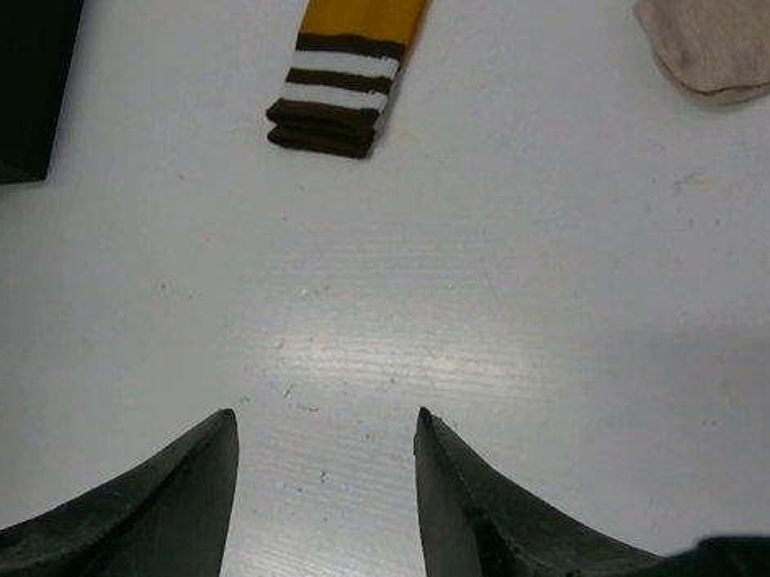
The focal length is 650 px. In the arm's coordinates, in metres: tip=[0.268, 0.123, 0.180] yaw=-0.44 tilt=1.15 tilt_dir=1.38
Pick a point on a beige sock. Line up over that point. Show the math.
Beige sock: at (738, 30)
Spot straight below the gripper: (518, 459)
Error right in the picture ≈ 0.108 m
Error up in the picture ≈ 0.182 m
Picture right, in the arm's axes = (cos(yaw), sin(yaw)) = (cos(-0.44), sin(-0.44)) = (0.905, -0.426)
Picture up, in the arm's axes = (-sin(yaw), cos(yaw)) = (0.426, 0.905)
Move = error right * picture right + error up * picture up = 0.108 * (0.905, -0.426) + 0.182 * (0.426, 0.905) = (0.175, 0.119) m
Goal = tip + move = (0.268, 0.123) + (0.175, 0.119) = (0.443, 0.242) m
Length of the move = sqrt(0.175^2 + 0.119^2) = 0.212 m
Lined up before moving (within 0.02 m)? 0.212 >= 0.02, so no
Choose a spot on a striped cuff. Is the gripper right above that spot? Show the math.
Striped cuff: at (331, 103)
Spot straight below the gripper: (518, 459)
Error right in the picture ≈ -0.094 m
Error up in the picture ≈ 0.204 m
Picture right, in the arm's axes = (cos(yaw), sin(yaw)) = (cos(-0.44), sin(-0.44)) = (0.905, -0.426)
Picture up, in the arm's axes = (-sin(yaw), cos(yaw)) = (0.426, 0.905)
Move = error right * picture right + error up * picture up = -0.094 * (0.905, -0.426) + 0.204 * (0.426, 0.905) = (0.002, 0.225) m
Goal = tip + move = (0.268, 0.123) + (0.002, 0.225) = (0.270, 0.348) m
Length of the move = sqrt(0.002^2 + 0.225^2) = 0.225 m
Lined up (within 0.02 m)? 0.225 >= 0.02, so no
